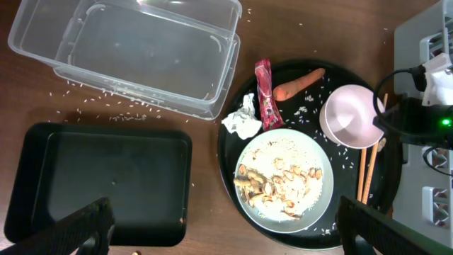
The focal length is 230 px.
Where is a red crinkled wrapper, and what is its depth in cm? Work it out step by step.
Location: (271, 117)
Edge pixels: (258, 62), (274, 128)
Apparent size = √((274 − 258)² + (128 − 62)²) = 68 px
Real size ≈ 12.9 cm
Distance = focal length × real size / apparent size = 230 × 12.9 / 68 = 43.6 cm
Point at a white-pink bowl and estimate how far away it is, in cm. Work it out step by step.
Location: (348, 113)
Edge pixels: (340, 86), (357, 148)
Apparent size = √((357 − 340)² + (148 − 86)²) = 64 px
Real size ≈ 12.1 cm
Distance = focal length × real size / apparent size = 230 × 12.1 / 64 = 43.5 cm
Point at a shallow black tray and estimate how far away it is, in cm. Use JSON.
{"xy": [85, 163], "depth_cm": 40.5}
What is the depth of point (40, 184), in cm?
39.1
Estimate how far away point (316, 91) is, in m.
0.473
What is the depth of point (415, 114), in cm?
33.8
